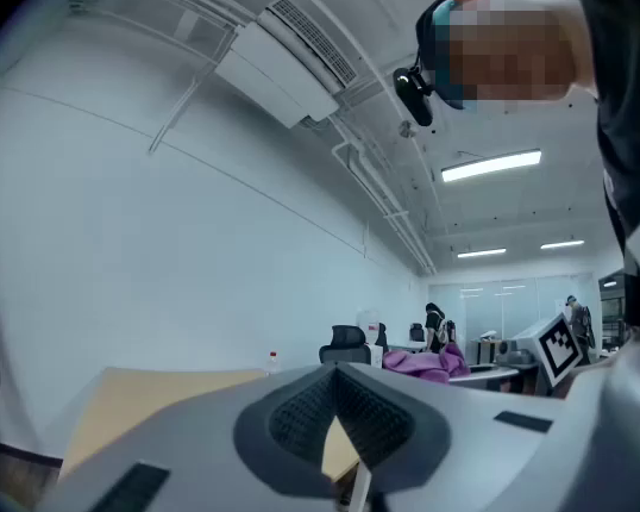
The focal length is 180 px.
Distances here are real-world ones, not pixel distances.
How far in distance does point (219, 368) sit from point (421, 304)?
203.40 inches

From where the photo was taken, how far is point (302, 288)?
1.676 metres

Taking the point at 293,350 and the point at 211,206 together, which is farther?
the point at 293,350

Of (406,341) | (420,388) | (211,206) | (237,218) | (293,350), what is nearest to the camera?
(420,388)

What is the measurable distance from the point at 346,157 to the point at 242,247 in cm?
146.4

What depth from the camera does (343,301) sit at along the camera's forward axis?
2102 millimetres

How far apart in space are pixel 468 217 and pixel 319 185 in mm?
3794

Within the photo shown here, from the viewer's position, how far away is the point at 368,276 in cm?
262.2

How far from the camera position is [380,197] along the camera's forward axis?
2299 mm

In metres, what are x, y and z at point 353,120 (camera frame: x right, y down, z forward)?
(0.330, -1.406, 1.619)

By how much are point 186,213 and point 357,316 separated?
2.158 m

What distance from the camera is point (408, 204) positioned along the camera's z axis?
2791 millimetres

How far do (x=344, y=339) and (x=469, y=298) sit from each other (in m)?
4.697

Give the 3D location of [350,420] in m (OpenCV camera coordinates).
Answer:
(0.016, 0.090, 0.074)

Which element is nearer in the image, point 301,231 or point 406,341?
point 301,231

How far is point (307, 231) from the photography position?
1836 mm

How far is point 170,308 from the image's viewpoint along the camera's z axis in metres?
0.882

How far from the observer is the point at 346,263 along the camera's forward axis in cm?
227.3

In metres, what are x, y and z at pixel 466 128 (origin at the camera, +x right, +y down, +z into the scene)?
(1.900, -1.762, 1.692)

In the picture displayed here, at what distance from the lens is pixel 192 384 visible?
2.340 feet

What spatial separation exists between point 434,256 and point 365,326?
4.028 m

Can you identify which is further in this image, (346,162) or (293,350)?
(346,162)

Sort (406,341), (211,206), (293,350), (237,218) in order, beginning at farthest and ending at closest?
(406,341), (293,350), (237,218), (211,206)
